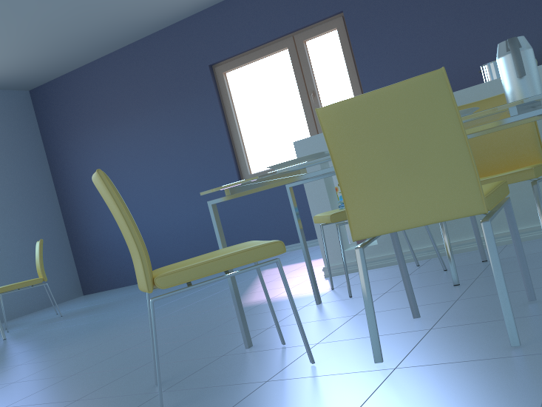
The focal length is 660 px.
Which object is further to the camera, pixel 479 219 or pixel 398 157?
pixel 479 219

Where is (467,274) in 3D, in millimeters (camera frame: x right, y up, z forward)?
(813, -296, 2715)

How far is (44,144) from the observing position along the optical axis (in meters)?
7.73

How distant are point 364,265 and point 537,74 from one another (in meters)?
0.94

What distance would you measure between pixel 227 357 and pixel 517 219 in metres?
1.71

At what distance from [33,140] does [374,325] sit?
264 inches

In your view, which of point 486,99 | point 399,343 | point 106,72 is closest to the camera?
point 399,343

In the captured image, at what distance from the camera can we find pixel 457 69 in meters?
5.42

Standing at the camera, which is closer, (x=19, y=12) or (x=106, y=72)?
(x=19, y=12)

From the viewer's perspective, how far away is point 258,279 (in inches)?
181

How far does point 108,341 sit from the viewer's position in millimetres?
3444

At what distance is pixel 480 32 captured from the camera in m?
5.31

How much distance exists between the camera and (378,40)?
5703 mm

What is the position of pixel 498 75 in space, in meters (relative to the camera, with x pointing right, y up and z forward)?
(1.14, 0.64, 3.34)

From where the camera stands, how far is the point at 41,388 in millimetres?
2622

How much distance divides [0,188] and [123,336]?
4255mm

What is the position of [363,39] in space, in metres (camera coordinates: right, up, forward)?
(0.80, 1.42, 5.76)

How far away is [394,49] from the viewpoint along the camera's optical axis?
18.5 feet

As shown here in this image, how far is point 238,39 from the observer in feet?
20.8

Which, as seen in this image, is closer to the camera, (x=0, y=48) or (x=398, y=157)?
(x=398, y=157)

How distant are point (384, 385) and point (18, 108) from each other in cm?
694

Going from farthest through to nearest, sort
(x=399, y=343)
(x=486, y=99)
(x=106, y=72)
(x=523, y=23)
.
(x=106, y=72) > (x=523, y=23) > (x=486, y=99) > (x=399, y=343)

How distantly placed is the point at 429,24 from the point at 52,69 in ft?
13.3
